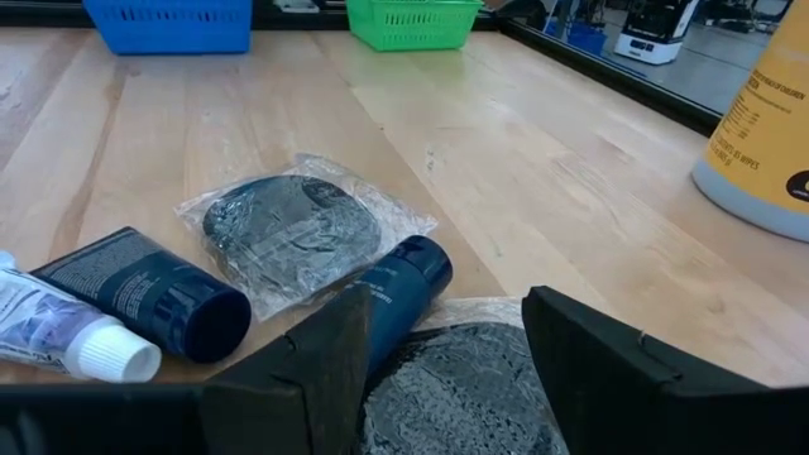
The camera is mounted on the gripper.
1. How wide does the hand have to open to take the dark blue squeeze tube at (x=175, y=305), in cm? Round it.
3 centimetres.
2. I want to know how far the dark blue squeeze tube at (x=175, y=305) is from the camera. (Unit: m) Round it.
0.14 metres.
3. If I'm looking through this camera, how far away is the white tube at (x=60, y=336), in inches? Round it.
5 inches.
